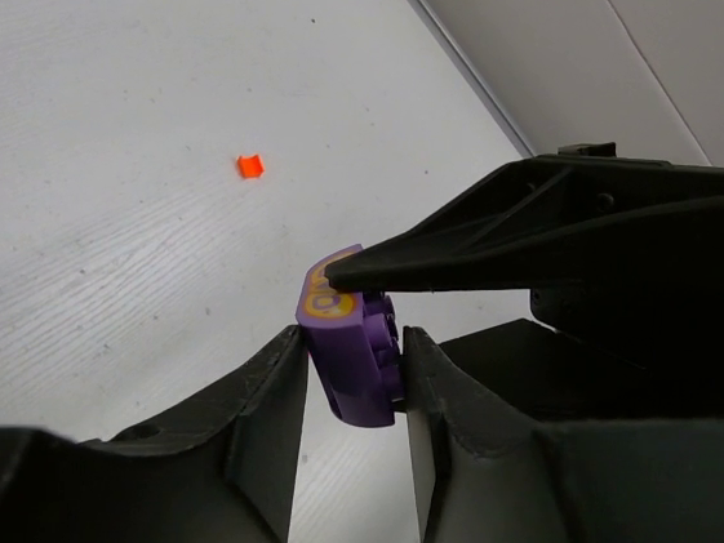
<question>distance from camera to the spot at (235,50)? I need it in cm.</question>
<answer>44.7</answer>
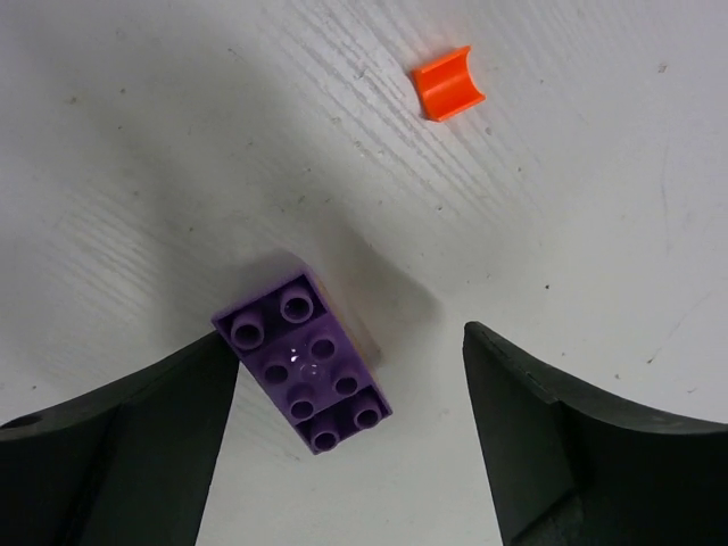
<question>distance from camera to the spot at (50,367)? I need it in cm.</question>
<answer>14.2</answer>
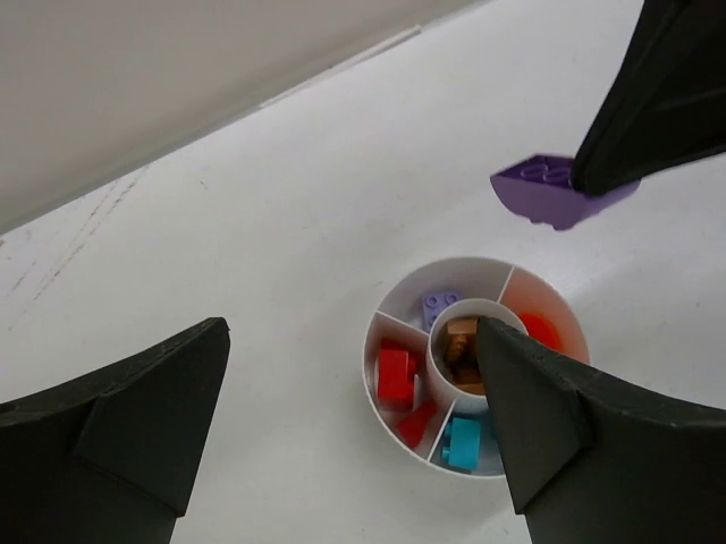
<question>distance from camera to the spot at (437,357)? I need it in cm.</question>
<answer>30.4</answer>
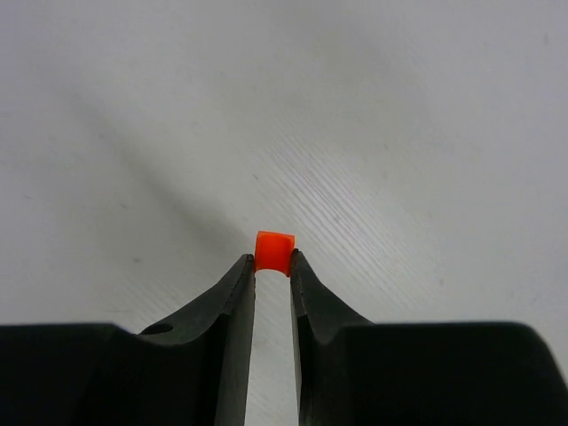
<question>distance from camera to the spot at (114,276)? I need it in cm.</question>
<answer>21.8</answer>
